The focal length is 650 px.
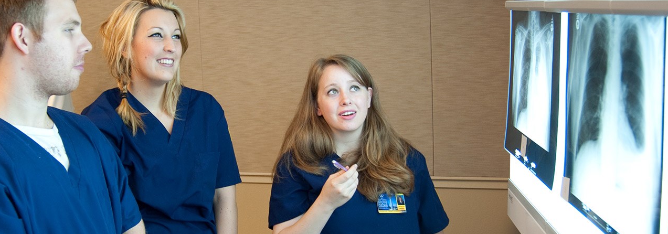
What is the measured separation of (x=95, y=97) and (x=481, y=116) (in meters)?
2.08

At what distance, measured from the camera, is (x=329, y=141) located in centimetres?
204

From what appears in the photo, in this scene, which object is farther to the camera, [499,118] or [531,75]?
[499,118]

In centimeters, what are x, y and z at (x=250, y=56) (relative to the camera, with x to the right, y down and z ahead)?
(-44, -32, 342)

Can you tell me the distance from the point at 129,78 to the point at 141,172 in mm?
306

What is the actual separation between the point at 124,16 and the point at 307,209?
2.71 feet

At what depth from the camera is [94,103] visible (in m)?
2.08

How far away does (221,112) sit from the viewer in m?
2.25

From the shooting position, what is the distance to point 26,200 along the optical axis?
4.37ft

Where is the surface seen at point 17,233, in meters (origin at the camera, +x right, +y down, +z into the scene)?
(-0.63, 0.23, 1.29)

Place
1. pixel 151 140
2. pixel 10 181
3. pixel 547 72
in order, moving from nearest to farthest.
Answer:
pixel 10 181 < pixel 547 72 < pixel 151 140

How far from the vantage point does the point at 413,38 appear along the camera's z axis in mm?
3184

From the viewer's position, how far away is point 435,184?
323 cm

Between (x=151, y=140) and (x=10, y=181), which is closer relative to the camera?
(x=10, y=181)

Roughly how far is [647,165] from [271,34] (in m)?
2.43

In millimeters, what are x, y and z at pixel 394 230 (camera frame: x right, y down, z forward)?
(178, 330, 1920)

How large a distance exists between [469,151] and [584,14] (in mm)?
1810

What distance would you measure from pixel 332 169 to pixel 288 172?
14 centimetres

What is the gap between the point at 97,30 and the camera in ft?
11.7

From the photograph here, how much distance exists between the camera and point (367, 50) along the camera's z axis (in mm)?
3247

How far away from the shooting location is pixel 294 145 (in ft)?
6.78

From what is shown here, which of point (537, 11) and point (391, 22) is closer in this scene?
point (537, 11)

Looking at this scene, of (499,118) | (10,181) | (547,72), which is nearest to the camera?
(10,181)
